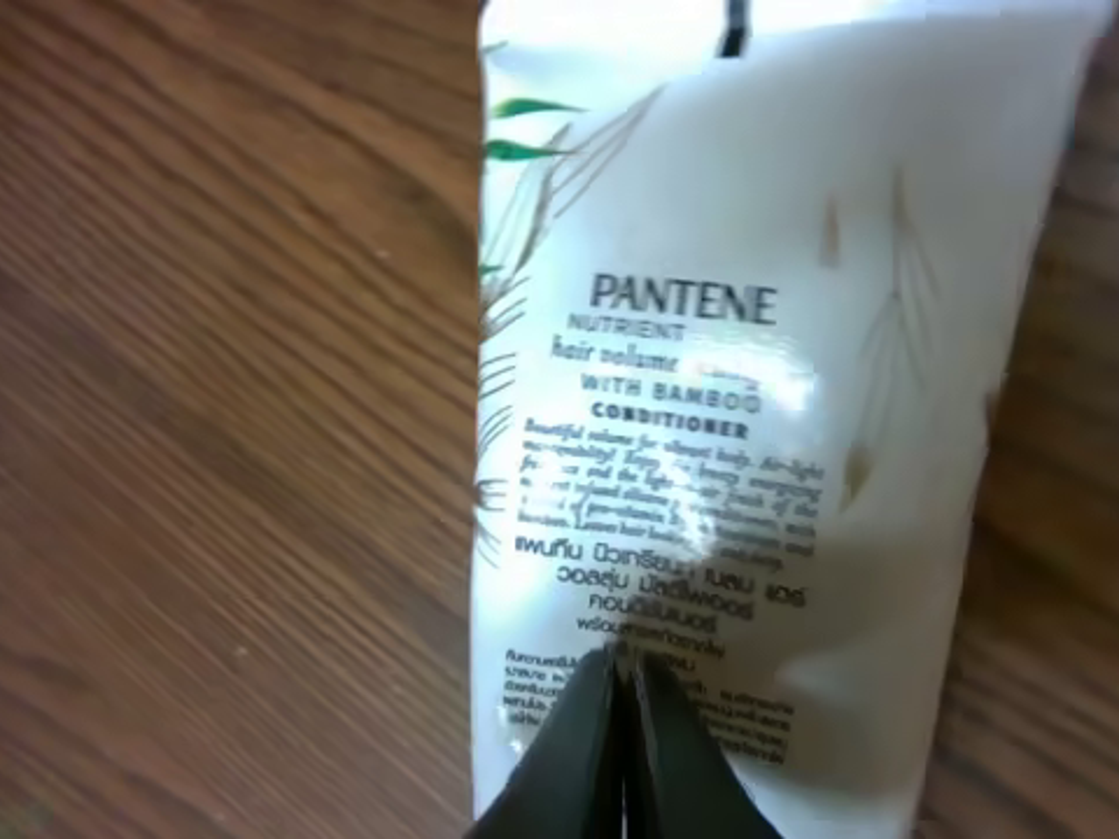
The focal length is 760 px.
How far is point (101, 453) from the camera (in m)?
0.173
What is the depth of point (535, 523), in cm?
9.8
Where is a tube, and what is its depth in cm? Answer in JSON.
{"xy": [770, 166], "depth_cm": 8.8}
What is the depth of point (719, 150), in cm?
8.9
